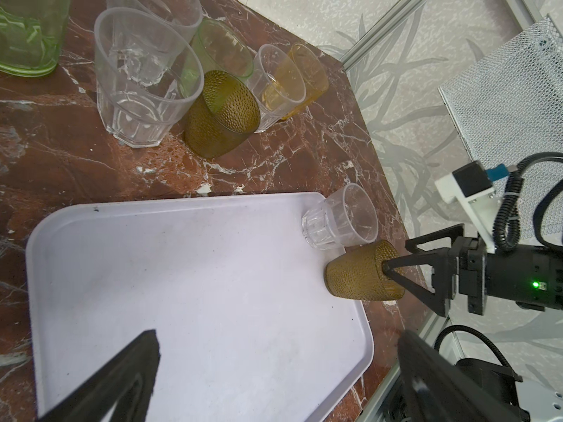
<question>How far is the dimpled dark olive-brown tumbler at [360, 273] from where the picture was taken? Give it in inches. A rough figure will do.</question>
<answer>13in</answer>
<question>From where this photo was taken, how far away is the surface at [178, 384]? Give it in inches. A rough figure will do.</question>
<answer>8in</answer>
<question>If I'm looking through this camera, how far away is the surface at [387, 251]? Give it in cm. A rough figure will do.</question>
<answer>33cm</answer>
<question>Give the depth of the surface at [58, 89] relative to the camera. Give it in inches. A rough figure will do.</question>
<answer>9in</answer>
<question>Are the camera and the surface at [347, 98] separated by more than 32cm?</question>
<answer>yes</answer>
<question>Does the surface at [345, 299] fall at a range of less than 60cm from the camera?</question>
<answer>yes</answer>
